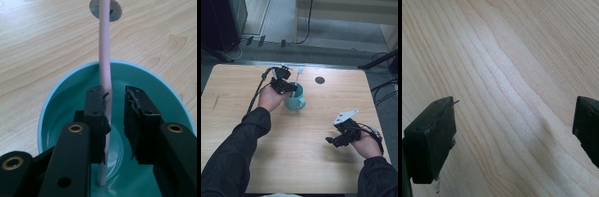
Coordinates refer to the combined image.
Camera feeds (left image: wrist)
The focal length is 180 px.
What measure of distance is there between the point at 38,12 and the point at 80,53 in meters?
0.082

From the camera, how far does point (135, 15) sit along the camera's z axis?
0.907 ft

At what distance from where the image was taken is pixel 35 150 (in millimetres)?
172

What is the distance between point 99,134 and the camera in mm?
77

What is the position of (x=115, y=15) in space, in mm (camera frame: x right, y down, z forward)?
(25, -124, 264)

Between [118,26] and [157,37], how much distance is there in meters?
0.062

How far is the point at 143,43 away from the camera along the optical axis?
25.8 cm

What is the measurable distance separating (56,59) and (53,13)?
2.87 inches

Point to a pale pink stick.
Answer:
(105, 62)

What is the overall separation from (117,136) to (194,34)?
0.728 ft

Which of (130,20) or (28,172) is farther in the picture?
(130,20)

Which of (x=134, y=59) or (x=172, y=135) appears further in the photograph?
(x=134, y=59)

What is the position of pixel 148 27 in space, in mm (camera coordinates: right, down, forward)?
(77, -109, 273)

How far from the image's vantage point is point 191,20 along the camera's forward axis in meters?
0.301

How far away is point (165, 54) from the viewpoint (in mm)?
259

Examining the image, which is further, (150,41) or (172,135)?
(150,41)

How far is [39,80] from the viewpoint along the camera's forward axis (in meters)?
0.200

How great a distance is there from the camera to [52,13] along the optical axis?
24.0cm
